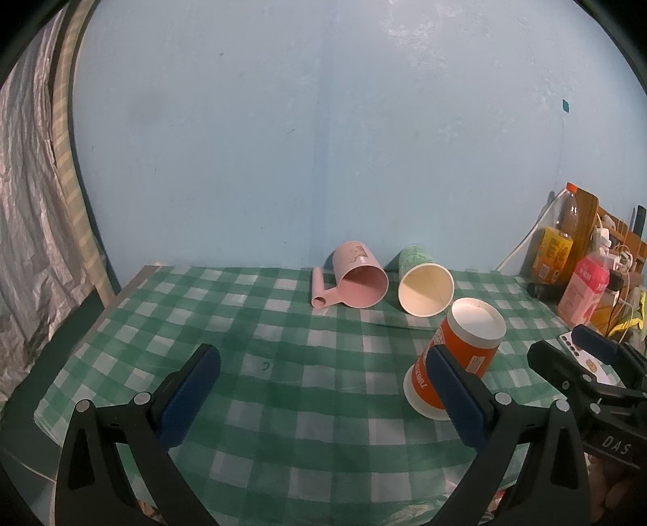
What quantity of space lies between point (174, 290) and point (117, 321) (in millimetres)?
117

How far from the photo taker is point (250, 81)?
288mm

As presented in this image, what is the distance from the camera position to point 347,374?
26.0 cm

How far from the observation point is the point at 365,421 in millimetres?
209

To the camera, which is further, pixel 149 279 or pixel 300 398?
pixel 149 279

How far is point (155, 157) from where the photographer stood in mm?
333

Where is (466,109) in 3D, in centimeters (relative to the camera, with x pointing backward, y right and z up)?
(-30.8, 25.1, 28.3)

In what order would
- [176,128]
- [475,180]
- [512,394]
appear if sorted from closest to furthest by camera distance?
[512,394] → [176,128] → [475,180]

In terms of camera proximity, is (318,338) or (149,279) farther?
(149,279)

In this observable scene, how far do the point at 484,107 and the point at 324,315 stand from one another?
461mm

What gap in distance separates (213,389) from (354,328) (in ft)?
0.637

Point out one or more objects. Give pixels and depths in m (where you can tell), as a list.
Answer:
- curtain (37, 202)
- green paper cup (423, 281): 0.393 m
- pink handled cup (356, 277): 0.400 m

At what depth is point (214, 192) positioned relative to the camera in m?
0.378

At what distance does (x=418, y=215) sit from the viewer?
41.3 cm

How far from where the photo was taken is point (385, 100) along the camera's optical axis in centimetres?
31.1

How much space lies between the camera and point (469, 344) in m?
0.169

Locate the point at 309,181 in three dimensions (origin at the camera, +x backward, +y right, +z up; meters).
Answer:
(-0.379, -0.020, 0.146)

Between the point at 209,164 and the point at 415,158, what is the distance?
0.340 metres
